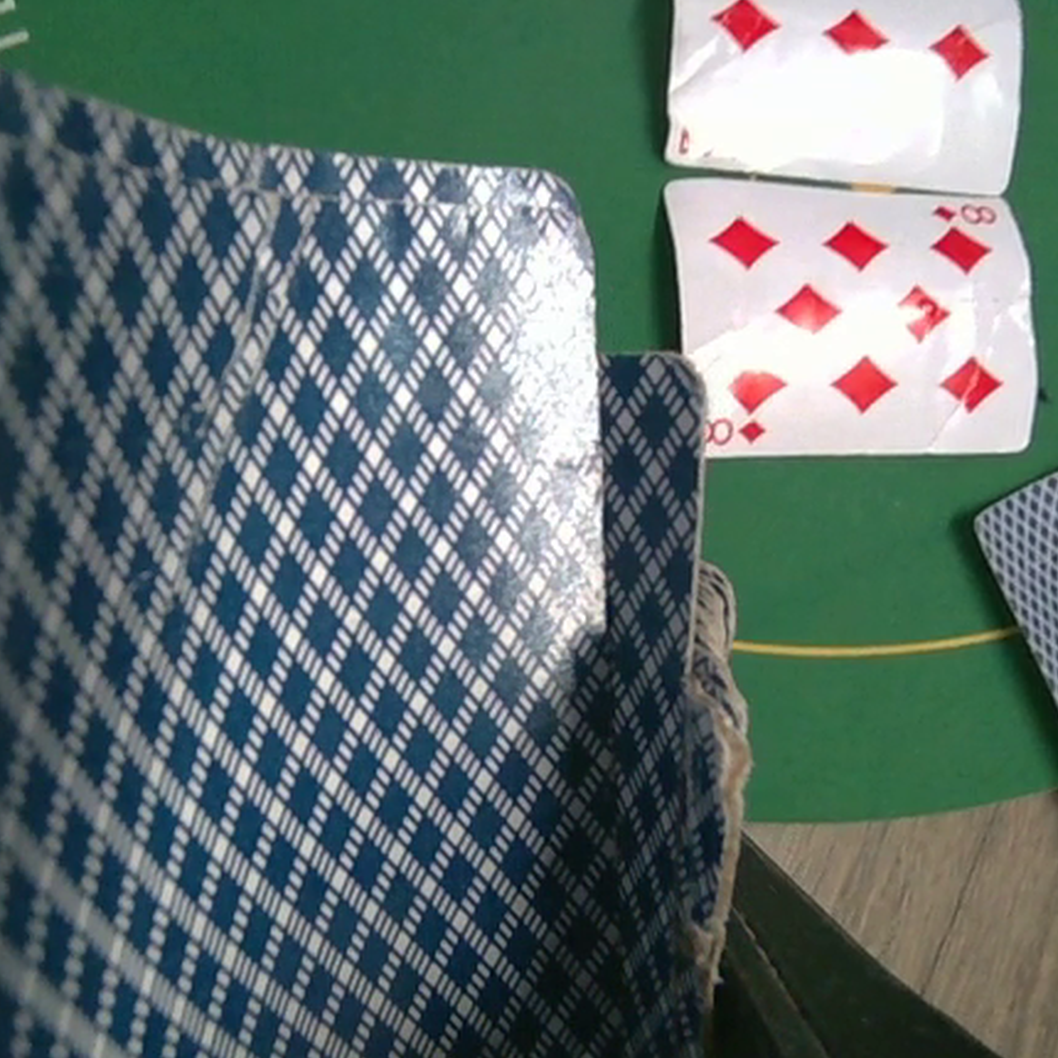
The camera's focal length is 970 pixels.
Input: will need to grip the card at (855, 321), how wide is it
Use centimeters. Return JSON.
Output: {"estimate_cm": 5.8}
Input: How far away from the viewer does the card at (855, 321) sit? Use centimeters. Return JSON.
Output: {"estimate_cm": 20.7}
